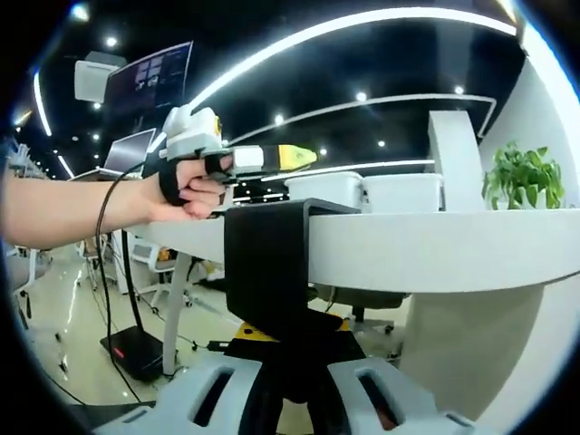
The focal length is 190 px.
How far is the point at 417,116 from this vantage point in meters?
2.775

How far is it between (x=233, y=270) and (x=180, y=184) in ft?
0.524

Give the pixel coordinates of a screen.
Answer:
(150,87)

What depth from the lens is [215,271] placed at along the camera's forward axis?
2.067m

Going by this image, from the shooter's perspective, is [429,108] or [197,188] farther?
[429,108]

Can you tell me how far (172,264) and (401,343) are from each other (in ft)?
5.844

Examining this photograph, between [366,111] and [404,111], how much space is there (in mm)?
751

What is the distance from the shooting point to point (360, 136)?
392.6cm

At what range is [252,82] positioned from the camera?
2450 millimetres

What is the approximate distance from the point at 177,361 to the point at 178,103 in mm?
1296

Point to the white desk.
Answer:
(436, 248)

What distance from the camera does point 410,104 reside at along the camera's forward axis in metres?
2.527

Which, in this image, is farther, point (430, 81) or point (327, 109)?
point (327, 109)

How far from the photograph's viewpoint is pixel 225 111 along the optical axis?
317.1cm

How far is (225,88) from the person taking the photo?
2.525m

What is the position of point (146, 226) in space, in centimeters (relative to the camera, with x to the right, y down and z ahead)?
(-19.8, 1.0, 19.0)

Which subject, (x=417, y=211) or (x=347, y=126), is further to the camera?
(x=347, y=126)

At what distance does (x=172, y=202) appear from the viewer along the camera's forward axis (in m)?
0.194

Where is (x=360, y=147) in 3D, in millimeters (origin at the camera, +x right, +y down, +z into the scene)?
(1537, -1795, 4404)
